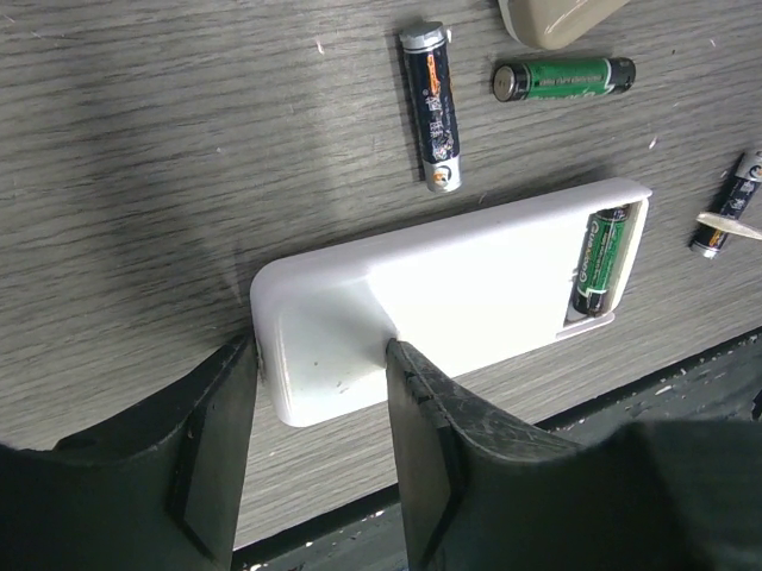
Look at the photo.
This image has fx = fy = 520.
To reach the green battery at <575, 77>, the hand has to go right.
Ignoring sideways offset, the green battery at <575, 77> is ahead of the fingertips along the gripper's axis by 0.050 m.
